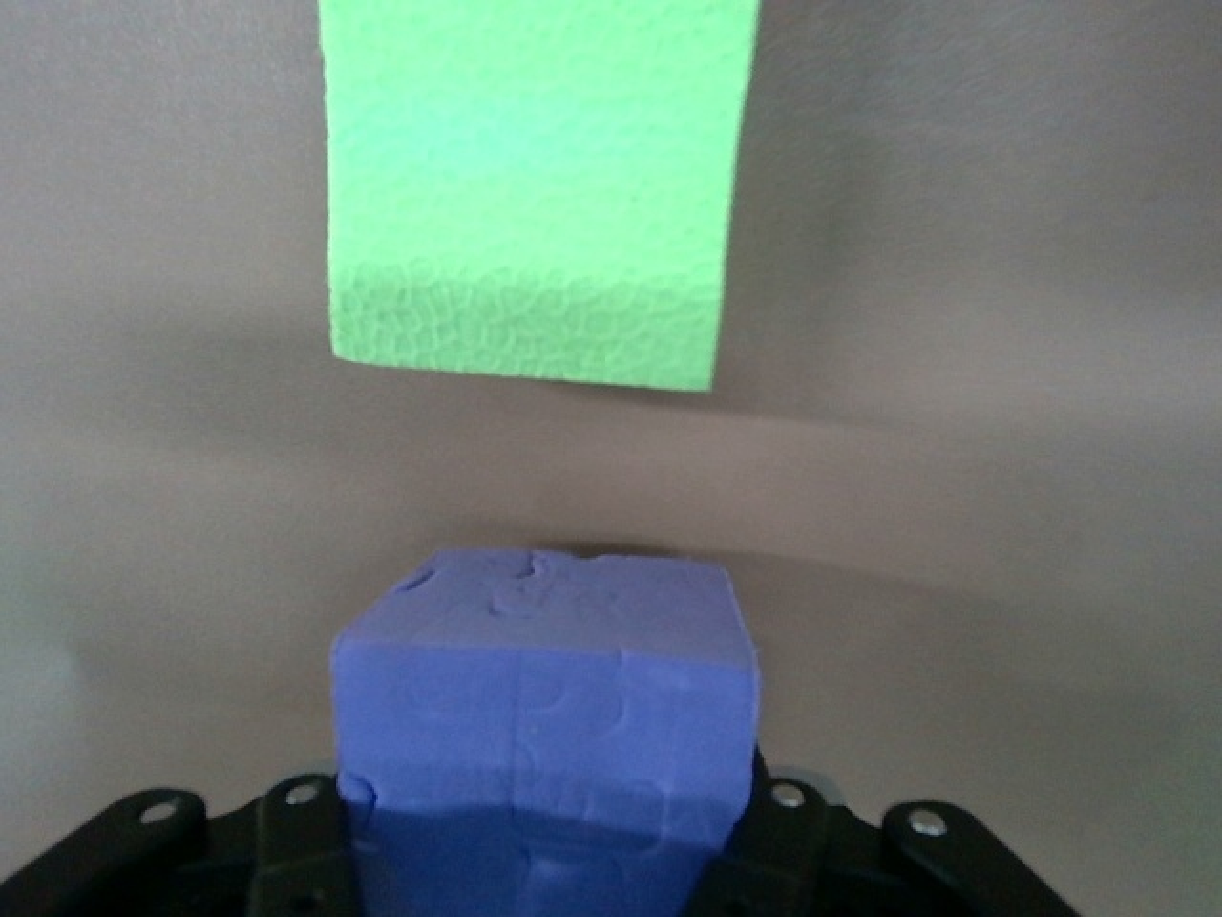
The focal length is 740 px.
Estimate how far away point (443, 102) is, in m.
0.10
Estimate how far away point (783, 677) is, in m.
0.19
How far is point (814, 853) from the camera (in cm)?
10.1
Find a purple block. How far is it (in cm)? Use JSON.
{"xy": [543, 719], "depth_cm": 10.2}
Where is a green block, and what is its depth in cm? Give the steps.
Pixel: (535, 193)
Edges: (329, 195), (732, 195)
Size in pixels = 732 - 329 = 403 px
Actual size ~ 5.8 cm
Depth = focal length * actual size / size in pixels = 740 * 5.8 / 403 = 10.7 cm
